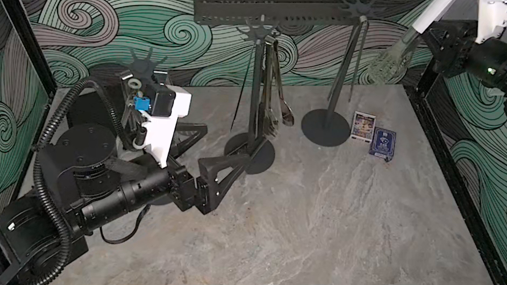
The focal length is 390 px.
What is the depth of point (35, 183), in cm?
39.4
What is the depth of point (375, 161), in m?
1.078
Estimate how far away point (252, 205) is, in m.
0.981
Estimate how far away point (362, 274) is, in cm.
86.6
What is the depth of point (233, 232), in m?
0.933
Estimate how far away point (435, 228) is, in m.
0.932
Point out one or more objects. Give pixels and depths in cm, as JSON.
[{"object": "black tipped locking tongs", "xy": [271, 48], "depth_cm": 75.0}, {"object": "blue playing card box", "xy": [382, 144], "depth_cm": 107.7}]
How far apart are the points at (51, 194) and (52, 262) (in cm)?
6.7
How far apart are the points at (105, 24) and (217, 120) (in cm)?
42.2
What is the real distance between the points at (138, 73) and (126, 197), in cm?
31.8
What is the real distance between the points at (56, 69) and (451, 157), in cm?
122.0
